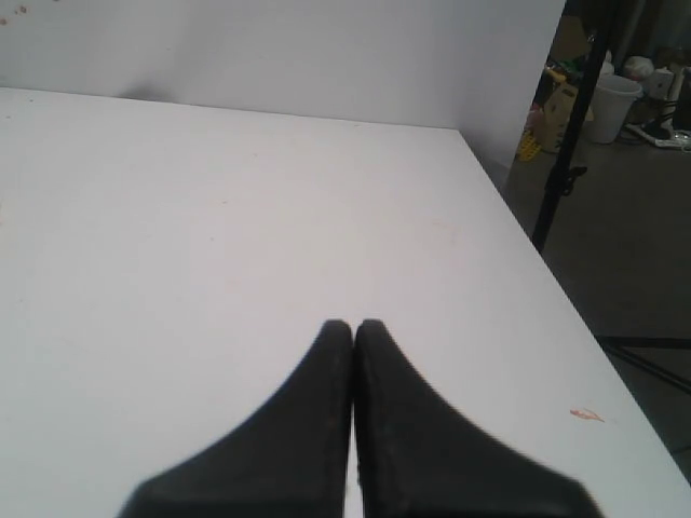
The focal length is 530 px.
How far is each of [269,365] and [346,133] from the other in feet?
1.356

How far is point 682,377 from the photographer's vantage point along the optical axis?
1.440m

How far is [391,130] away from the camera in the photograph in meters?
0.721

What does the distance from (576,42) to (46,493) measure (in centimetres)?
365.1

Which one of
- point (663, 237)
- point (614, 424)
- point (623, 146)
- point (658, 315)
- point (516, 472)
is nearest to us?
point (516, 472)

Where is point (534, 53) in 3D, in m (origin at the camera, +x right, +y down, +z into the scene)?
(0.245, -0.237, 0.690)

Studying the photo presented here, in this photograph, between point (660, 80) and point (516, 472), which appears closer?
point (516, 472)

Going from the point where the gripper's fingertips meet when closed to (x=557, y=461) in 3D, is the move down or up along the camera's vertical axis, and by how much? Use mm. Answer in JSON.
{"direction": "down", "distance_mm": 97}

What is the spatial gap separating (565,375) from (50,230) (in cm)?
40.8

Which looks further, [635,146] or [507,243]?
[635,146]

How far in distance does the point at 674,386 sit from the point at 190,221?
1450mm

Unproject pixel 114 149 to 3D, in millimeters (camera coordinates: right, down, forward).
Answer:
(-243, -93, 565)

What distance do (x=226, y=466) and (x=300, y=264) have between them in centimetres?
37.9

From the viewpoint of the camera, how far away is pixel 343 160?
0.622 metres

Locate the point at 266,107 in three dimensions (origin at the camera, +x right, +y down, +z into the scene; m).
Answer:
(-0.105, -0.174, 0.711)

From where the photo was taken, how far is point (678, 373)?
146.3cm

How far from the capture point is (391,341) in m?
0.103

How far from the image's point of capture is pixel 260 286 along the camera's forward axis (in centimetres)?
40.9

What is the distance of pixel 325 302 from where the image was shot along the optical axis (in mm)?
403

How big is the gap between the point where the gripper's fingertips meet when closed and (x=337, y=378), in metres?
0.032

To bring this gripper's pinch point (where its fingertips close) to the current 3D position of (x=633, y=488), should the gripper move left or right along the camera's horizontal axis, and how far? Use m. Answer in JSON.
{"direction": "right", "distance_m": 0.162}

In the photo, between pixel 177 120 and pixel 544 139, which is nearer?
pixel 177 120

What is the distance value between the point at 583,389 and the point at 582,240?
1830 millimetres

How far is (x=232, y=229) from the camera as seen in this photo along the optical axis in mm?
469

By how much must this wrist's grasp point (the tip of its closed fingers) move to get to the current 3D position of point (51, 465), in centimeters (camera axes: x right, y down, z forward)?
(-14.9, 8.1, 15.0)

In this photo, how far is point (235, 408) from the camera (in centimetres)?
31.3

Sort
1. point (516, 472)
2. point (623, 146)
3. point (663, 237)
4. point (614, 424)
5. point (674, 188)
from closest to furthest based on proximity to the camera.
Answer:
point (516, 472), point (614, 424), point (663, 237), point (674, 188), point (623, 146)
